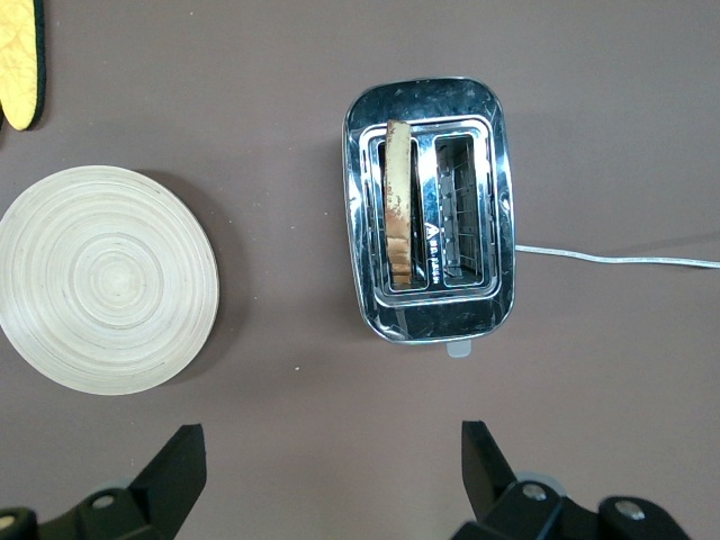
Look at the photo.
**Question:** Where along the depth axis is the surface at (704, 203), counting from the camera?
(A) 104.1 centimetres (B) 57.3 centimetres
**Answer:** (B)

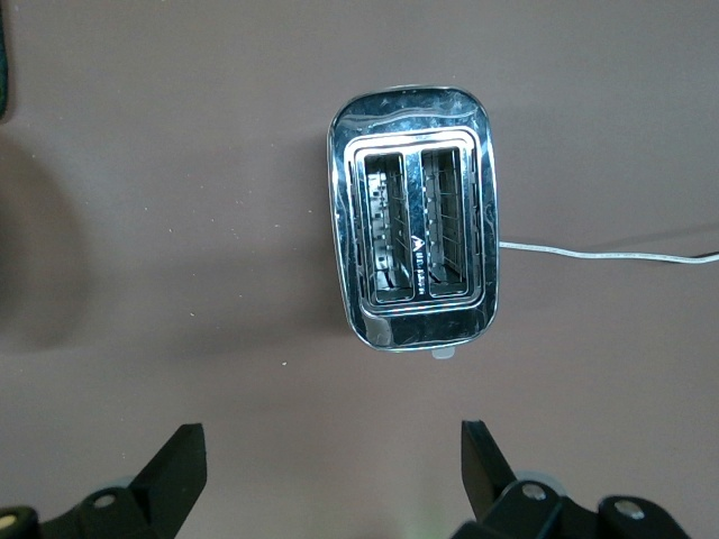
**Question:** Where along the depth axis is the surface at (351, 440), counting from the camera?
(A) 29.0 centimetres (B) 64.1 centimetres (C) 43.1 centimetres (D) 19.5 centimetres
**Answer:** (B)

